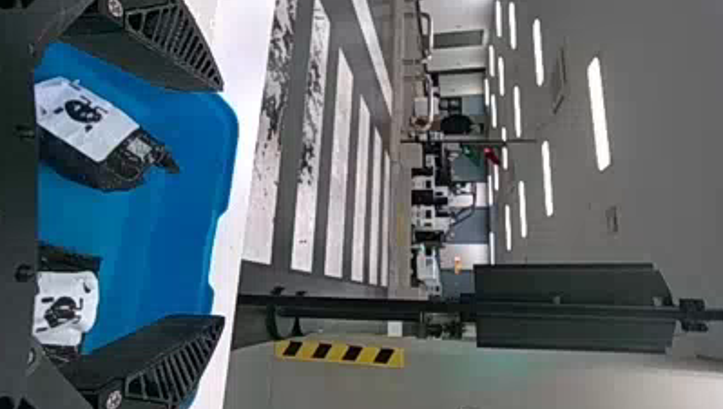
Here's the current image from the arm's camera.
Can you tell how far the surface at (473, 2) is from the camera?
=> Around 864.8 centimetres.
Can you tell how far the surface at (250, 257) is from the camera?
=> Around 218.8 centimetres.
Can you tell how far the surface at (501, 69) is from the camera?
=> Around 873.9 centimetres.
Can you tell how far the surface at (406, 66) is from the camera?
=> Around 812.1 centimetres.
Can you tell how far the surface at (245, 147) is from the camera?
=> Around 63.9 centimetres.
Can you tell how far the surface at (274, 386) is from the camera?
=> Around 239.3 centimetres.
